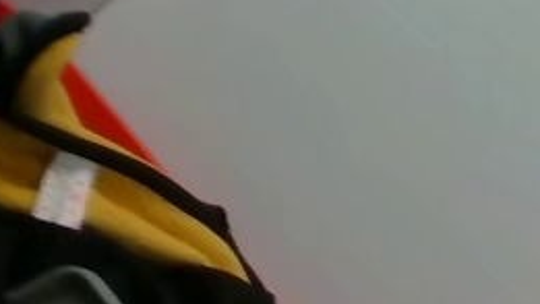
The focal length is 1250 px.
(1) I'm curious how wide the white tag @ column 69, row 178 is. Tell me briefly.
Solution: Roughly 0.021 m.
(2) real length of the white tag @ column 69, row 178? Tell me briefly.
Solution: It measures roughly 0.030 m.
